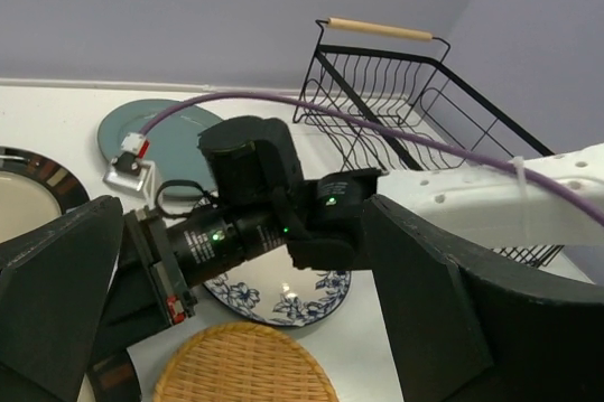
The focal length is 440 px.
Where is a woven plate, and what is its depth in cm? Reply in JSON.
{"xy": [244, 375], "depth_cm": 42.0}
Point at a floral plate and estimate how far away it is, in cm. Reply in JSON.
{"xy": [284, 297], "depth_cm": 50.9}
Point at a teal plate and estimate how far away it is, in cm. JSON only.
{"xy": [161, 141], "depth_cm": 66.0}
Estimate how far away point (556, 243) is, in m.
0.302
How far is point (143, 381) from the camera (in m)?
0.398
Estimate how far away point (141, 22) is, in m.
0.721
